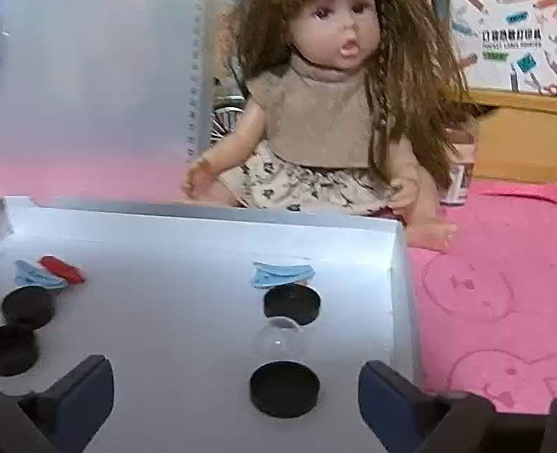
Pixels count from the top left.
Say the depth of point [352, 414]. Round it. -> approx. 24 cm
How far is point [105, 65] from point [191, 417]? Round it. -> approx. 32 cm
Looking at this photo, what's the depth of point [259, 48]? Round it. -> approx. 39 cm
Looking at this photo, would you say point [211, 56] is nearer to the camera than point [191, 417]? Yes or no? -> no
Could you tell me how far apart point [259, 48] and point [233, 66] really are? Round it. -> approx. 4 cm
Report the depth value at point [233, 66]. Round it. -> approx. 43 cm
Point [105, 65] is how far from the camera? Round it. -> approx. 43 cm
